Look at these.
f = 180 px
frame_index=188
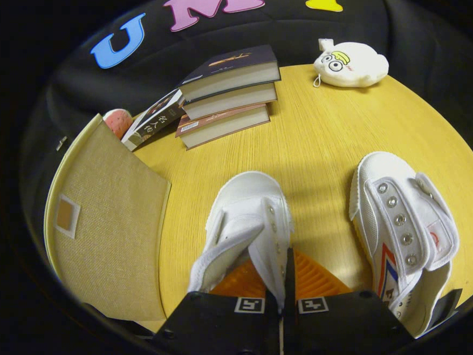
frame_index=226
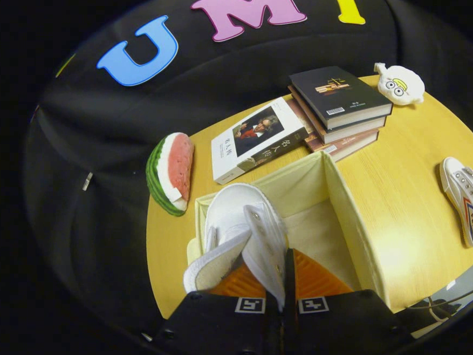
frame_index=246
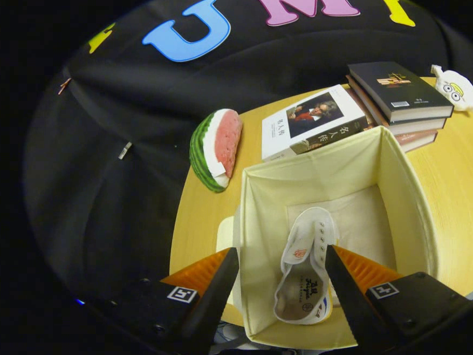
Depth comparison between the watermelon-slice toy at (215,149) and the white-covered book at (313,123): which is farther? It's the watermelon-slice toy.
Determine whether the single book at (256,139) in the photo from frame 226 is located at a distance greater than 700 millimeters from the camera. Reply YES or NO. NO.
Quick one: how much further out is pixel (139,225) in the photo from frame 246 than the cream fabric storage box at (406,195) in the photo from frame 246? 632 millimeters more distance.
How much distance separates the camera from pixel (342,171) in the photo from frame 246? 219 millimeters, roughly.
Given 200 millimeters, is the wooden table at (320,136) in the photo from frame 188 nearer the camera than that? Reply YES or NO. NO.
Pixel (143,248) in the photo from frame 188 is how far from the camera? I'd estimate 191 millimeters.
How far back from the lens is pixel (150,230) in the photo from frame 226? About 558 millimeters from the camera.
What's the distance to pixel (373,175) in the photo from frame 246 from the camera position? Roughly 221 millimeters.
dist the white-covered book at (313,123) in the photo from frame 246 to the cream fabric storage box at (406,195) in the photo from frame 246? Best guess: 286 millimeters.
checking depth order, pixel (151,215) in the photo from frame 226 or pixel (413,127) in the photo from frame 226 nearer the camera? It looks like pixel (413,127) in the photo from frame 226 is nearer.
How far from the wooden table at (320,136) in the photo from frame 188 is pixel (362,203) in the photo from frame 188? Best guess: 150 millimeters.
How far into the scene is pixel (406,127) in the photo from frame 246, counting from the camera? Roughly 206 millimeters.
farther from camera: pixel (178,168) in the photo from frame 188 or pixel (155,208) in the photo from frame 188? Pixel (178,168) in the photo from frame 188 is further away.
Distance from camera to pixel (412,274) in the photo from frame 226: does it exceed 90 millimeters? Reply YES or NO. YES.
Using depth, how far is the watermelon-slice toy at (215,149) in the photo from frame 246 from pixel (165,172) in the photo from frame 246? The distance is about 590 millimeters.
